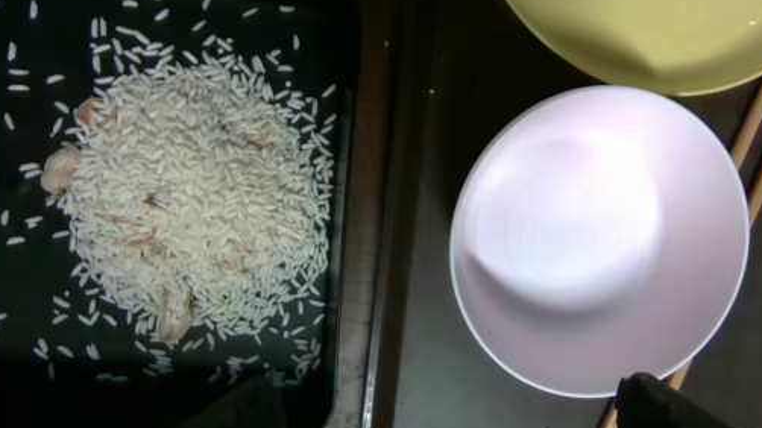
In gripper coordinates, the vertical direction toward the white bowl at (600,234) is down.
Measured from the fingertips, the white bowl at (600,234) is 6.3 inches away.
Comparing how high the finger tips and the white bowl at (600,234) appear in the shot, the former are lower.
